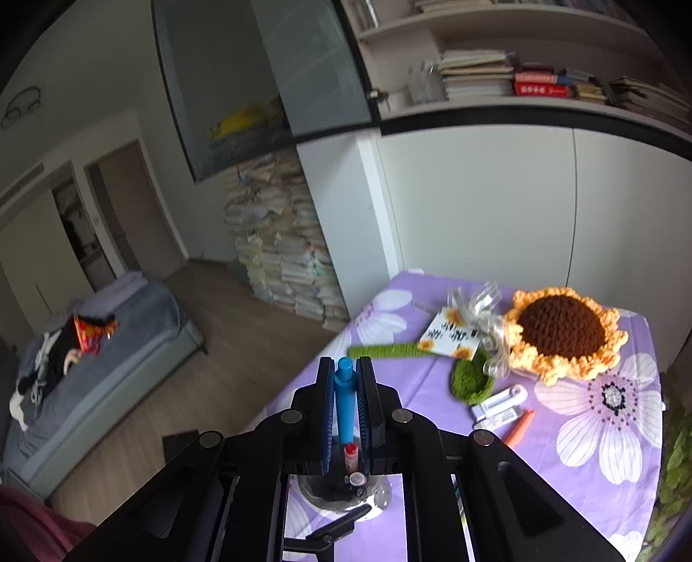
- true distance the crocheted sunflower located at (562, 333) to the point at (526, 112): 49 cm.
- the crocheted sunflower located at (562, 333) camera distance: 24 cm.
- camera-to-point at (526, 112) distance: 38 cm.
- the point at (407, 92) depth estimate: 56 cm.
